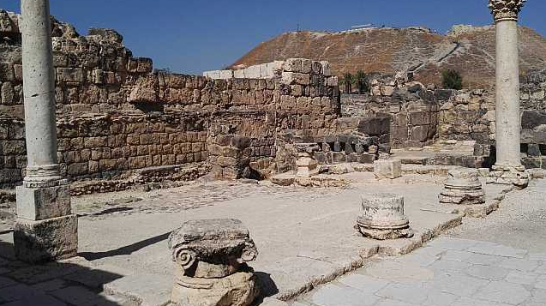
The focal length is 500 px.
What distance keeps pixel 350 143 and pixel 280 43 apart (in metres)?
57.9

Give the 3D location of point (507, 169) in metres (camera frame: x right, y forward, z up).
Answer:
(5.39, 11.36, -0.37)

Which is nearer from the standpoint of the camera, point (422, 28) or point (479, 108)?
point (479, 108)

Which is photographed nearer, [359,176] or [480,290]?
[480,290]

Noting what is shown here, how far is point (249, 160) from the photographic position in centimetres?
1413

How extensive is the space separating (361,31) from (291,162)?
2220 inches

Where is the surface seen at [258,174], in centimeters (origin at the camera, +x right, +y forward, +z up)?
(-43, 1473, -63)

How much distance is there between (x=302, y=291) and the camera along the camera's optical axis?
4973 millimetres

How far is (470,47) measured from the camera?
55.2 meters

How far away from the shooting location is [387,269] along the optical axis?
5722mm

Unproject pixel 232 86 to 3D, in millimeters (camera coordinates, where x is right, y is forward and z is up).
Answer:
(-1320, 16395, 2194)

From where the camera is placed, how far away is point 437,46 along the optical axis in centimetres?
5897

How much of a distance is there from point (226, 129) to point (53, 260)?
29.9 ft

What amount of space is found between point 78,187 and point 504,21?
34.7 ft

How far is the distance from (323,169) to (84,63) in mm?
6991

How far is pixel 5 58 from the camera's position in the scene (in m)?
10.8

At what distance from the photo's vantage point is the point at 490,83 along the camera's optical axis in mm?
43971

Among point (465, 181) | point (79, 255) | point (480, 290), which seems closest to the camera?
point (480, 290)

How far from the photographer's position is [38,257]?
5923mm

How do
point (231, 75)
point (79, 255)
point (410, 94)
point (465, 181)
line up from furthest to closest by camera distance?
1. point (410, 94)
2. point (231, 75)
3. point (465, 181)
4. point (79, 255)

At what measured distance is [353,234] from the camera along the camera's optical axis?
7124 mm

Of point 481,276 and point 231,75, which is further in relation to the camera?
point 231,75

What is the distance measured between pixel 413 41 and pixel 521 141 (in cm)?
5207
